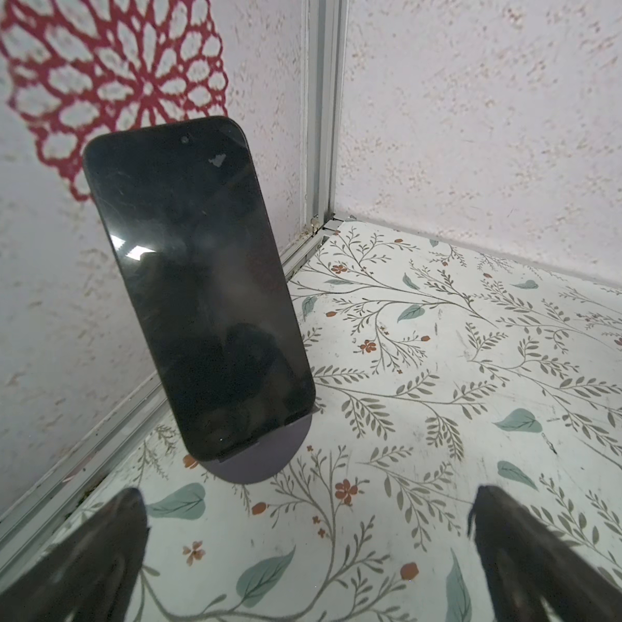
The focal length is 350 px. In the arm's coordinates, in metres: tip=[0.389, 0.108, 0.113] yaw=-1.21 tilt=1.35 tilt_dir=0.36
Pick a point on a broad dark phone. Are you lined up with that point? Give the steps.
Broad dark phone: at (173, 180)
Spot straight below the gripper: (311, 615)
Error right in the picture ≈ -0.061 m
Error up in the picture ≈ 0.115 m
Picture right, in the arm's axes = (cos(yaw), sin(yaw)) = (cos(-1.21), sin(-1.21)) = (0.353, -0.936)
Picture up, in the arm's axes = (-sin(yaw), cos(yaw)) = (0.936, 0.353)
Move = error right × picture right + error up × picture up = -0.061 × (0.353, -0.936) + 0.115 × (0.936, 0.353) = (0.086, 0.098) m
Goal = tip + move = (0.389, 0.108) + (0.086, 0.098) = (0.475, 0.206) m
Distance to move = √(0.086² + 0.098²) = 0.130 m
Lined up (within 0.02 m)? 0.130 ≥ 0.02, so no
